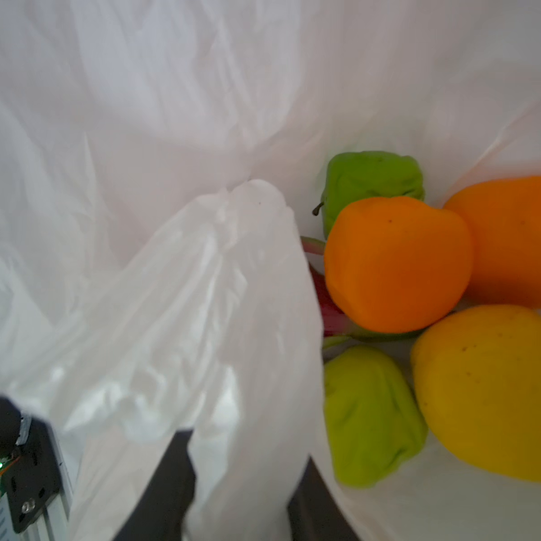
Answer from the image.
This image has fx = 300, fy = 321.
### Is the yellow-green fruit at pixel column 506, row 399 sitting left or right of the fingertips?
right

### how much further forward from the jaw tips to the yellow-green fruit at pixel column 506, row 399
Use cm.
approx. 2.9 centimetres

